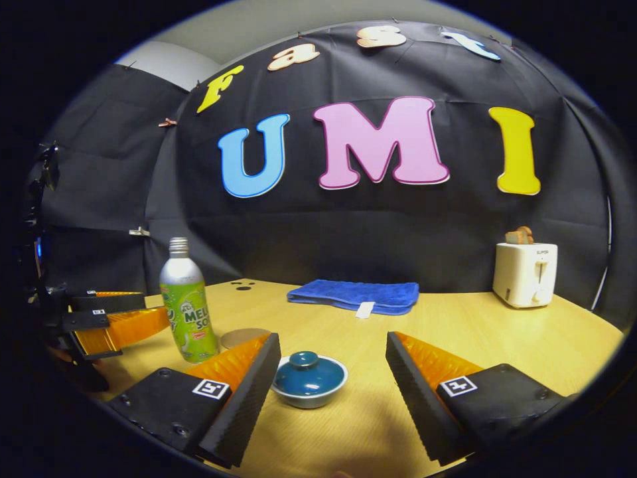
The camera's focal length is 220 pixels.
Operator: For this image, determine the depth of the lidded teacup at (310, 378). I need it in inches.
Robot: Roughly 6.0 in from the viewpoint.
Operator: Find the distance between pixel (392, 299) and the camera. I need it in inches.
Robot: Its depth is about 18.7 in.
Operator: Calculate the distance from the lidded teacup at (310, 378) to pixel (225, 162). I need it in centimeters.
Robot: ~92.1 cm
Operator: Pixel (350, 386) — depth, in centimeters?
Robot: I'd say 19.6 cm.
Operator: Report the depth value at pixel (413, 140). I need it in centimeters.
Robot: Estimated at 49.1 cm.
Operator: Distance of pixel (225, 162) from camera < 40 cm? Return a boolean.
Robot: false
